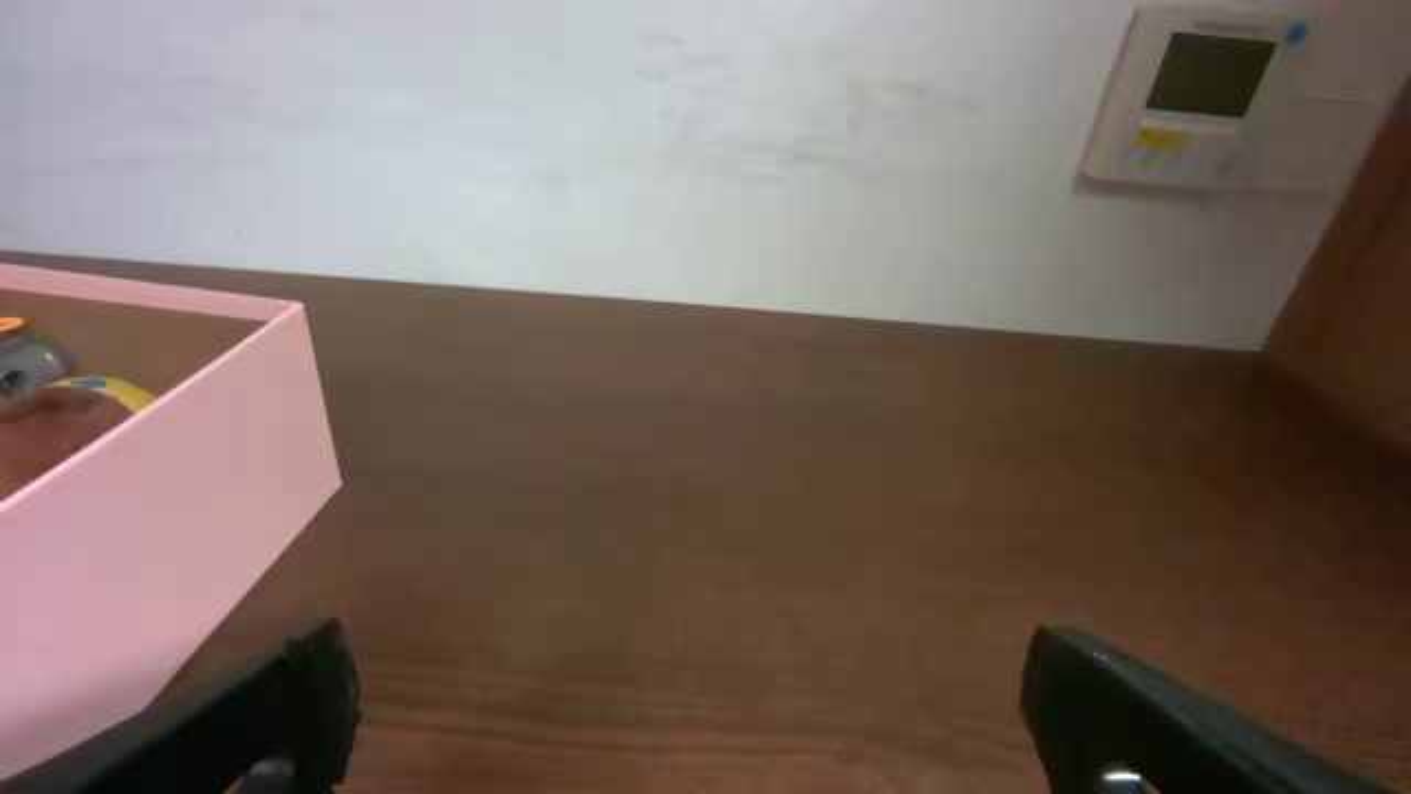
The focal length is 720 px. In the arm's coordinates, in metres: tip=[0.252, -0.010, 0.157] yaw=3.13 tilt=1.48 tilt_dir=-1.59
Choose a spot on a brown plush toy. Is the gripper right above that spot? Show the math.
Brown plush toy: at (56, 420)
Where the gripper would land: below the image
Gap right in the image ≈ -0.219 m
Gap up in the image ≈ 0.143 m
Image right, in the arm's axes = (cos(yaw), sin(yaw)) = (cos(3.13), sin(3.13)) = (-1.000, 0.012)
Image up, in the arm's axes = (-sin(yaw), cos(yaw)) = (-0.012, -1.000)
Move = gap right · image right + gap up · image up = -0.219 · (-1.000, 0.012) + 0.143 · (-0.012, -1.000) = (0.217, -0.146) m
Target = tip + move = (0.252, -0.010) + (0.217, -0.146) = (0.469, -0.156) m
Distance to move = √(0.217² + (-0.146)²) = 0.262 m
Lined up (within 0.02 m)? 0.262 ≥ 0.02, so no
